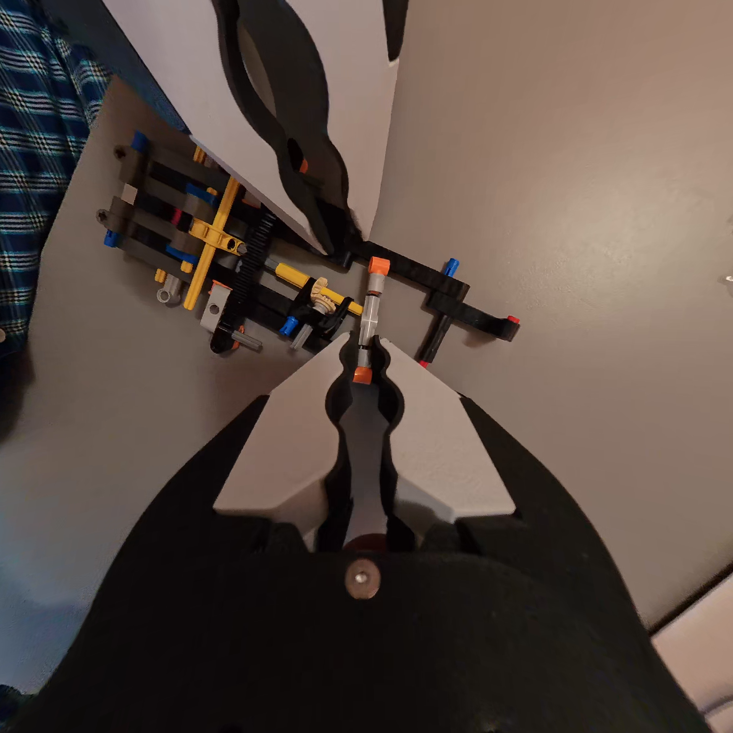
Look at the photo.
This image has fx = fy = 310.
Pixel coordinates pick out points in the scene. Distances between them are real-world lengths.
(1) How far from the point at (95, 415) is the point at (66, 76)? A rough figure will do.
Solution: roughly 21cm
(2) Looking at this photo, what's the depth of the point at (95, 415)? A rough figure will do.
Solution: roughly 20cm
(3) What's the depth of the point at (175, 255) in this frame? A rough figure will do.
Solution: roughly 15cm
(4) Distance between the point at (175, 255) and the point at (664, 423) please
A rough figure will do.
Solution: roughly 25cm
